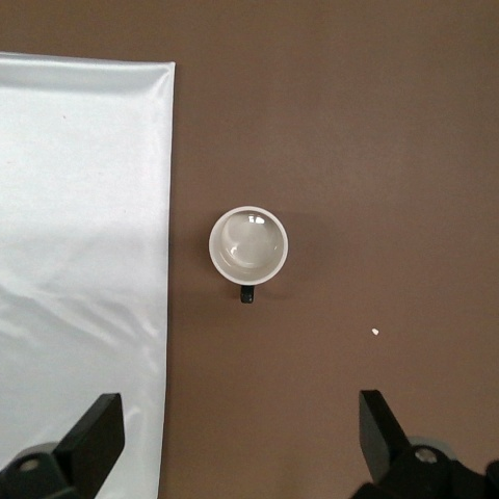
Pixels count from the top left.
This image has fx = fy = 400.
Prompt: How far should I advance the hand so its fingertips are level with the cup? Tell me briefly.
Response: The cup: 405 mm.

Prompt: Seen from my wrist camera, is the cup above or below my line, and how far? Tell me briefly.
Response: Estimate: 22 mm up.

